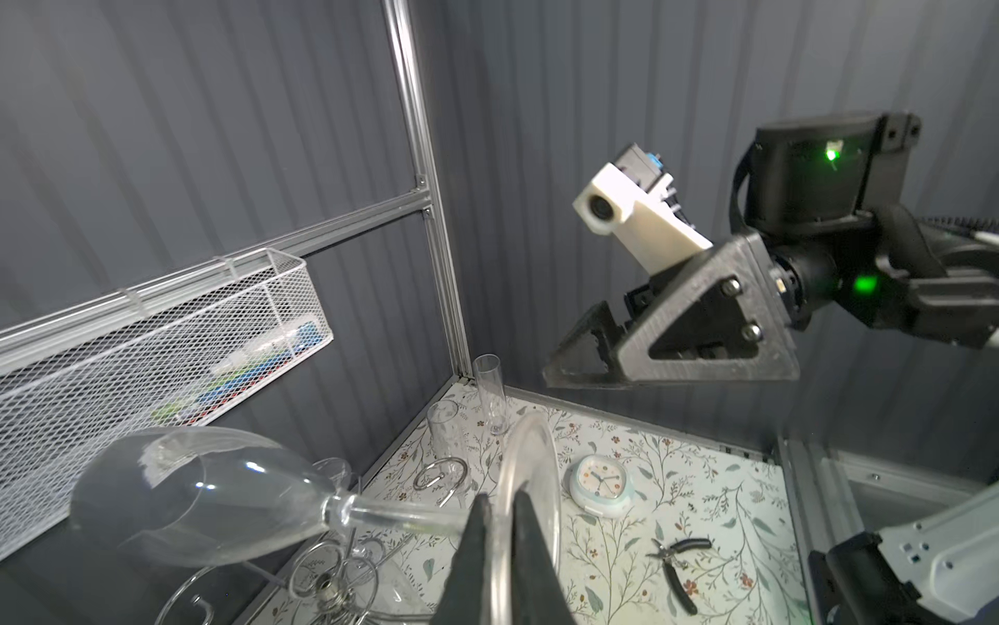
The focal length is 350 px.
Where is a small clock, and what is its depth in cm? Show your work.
Position in the image: (601, 489)
Edges: (569, 480), (633, 491)
Apparent size = √((633 − 569)² + (491 − 480)²) = 65 px
Physical size ≈ 10.6 cm
Depth = focal length × physical size / apparent size = 350 × 10.6 / 65 = 57.1 cm
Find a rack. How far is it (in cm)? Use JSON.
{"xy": [168, 370], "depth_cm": 36.5}
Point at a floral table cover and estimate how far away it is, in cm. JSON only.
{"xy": [709, 493], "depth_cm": 59.7}
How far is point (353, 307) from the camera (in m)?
0.667
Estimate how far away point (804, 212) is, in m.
0.215
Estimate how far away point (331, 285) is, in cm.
61.8
